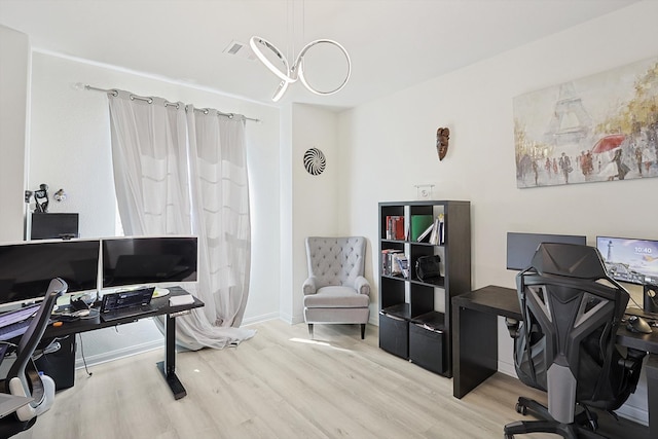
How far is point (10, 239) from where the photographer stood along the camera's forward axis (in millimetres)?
2246

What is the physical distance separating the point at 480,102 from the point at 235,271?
303 cm

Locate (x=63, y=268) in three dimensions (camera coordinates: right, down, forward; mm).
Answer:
(-1892, 351, 2201)

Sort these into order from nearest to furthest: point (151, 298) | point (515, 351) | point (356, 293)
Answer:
1. point (515, 351)
2. point (151, 298)
3. point (356, 293)

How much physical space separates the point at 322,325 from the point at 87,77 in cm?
347

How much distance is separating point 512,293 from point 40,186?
3.94 meters

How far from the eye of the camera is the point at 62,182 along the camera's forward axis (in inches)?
106

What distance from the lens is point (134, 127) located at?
2.89 metres

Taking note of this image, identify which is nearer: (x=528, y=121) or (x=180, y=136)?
(x=528, y=121)

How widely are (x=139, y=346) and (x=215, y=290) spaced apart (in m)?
0.85

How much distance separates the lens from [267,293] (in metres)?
4.00

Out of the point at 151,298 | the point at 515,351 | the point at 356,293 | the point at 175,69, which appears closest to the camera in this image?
the point at 515,351

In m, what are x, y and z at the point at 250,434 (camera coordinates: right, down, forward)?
(-0.49, 1.35, 1.94)

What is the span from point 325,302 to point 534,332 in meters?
1.94

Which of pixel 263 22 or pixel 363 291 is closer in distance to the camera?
pixel 263 22

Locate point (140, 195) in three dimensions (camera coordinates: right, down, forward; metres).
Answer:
(-1.77, -0.22, 2.90)

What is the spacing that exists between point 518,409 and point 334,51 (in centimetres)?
299

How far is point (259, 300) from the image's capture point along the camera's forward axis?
3.93m

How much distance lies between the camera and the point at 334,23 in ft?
7.18

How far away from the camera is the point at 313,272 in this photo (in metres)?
3.79

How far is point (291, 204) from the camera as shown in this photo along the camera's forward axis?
3.88 metres

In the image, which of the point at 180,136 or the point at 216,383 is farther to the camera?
the point at 180,136

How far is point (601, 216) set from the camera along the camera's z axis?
2.15 meters
